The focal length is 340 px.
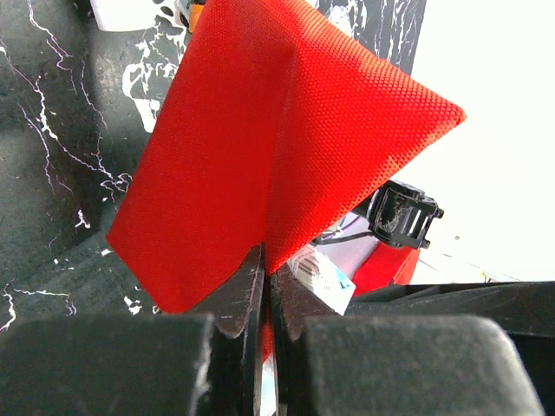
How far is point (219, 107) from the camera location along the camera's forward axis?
0.14 m

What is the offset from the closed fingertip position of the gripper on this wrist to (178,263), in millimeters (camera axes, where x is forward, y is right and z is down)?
(19, -44, 7)

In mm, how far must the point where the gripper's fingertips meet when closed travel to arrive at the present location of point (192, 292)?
46

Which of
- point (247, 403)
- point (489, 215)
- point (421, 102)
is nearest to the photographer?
point (247, 403)

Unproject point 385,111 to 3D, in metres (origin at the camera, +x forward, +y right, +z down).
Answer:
(0.097, 0.033, -0.028)

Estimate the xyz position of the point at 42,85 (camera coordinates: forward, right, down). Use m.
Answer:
(0.177, -0.121, -0.066)

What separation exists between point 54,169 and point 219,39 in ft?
0.43

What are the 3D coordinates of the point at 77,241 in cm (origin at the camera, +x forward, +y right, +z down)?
(22.8, -13.1, 2.1)

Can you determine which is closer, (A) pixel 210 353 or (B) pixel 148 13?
(A) pixel 210 353

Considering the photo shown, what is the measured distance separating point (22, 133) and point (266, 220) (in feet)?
0.49

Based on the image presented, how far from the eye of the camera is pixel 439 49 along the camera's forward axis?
0.60 meters

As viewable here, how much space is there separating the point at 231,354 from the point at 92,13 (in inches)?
8.18

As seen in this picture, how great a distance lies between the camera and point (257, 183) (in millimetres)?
130

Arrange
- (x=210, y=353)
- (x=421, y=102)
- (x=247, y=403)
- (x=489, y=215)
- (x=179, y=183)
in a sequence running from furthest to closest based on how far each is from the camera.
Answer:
(x=489, y=215)
(x=179, y=183)
(x=421, y=102)
(x=247, y=403)
(x=210, y=353)

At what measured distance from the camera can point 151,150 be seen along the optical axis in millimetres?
169

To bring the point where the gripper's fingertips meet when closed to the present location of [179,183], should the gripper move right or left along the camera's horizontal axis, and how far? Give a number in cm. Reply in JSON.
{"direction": "left", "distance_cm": 4.1}

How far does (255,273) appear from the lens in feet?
0.35

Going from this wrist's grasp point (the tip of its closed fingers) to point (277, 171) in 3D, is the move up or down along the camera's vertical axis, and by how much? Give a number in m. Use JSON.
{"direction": "up", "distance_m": 0.032}

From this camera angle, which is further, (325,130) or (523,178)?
(523,178)

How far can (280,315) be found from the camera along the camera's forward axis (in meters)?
0.08

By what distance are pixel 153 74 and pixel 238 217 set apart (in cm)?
14.1

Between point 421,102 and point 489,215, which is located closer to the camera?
point 421,102

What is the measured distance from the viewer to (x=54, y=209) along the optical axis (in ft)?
0.68

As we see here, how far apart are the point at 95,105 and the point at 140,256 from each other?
0.317 ft

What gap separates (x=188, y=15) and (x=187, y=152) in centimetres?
12.9

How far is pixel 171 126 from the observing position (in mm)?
158

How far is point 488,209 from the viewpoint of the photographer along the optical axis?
0.72 metres
